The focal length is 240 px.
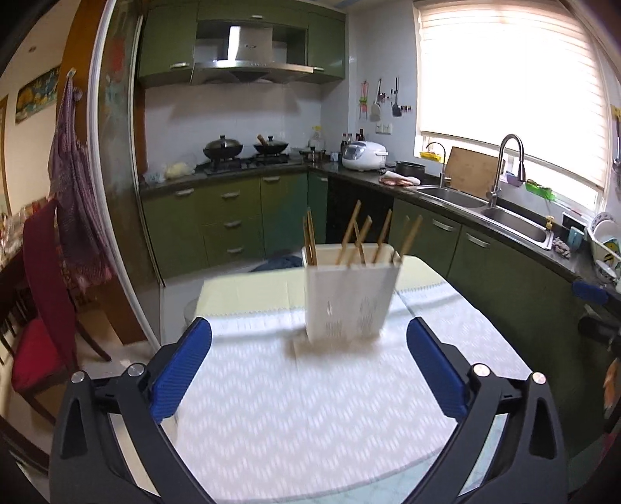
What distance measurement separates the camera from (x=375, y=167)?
5.097 feet

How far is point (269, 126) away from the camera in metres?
2.02

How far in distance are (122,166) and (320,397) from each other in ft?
4.71

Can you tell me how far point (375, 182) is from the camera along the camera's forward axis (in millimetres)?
1245

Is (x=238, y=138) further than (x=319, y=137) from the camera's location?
No

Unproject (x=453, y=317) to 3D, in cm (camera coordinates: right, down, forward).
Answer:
(30.9, 13.5, 43.3)

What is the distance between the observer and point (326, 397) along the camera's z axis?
0.980 feet

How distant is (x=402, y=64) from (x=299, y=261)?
6.145 feet

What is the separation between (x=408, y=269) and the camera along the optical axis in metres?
0.61

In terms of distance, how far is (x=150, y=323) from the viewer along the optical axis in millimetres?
1021

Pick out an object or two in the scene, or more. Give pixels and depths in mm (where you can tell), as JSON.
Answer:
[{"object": "red chair", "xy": [39, 329]}, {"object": "yellow mat", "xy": [248, 289], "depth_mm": 528}, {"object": "white utensil holder", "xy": [351, 300], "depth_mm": 349}, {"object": "double sink", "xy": [501, 216], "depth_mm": 897}]

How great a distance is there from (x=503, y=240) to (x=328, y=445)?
2.905 ft

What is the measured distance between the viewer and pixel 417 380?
1.026 ft

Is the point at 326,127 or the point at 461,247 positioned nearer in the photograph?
the point at 461,247

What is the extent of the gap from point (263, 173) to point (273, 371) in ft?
5.12

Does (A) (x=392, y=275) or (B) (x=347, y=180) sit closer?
(A) (x=392, y=275)

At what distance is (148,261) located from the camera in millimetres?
1375

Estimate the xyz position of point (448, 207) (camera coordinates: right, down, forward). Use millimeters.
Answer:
(602, -204, 890)
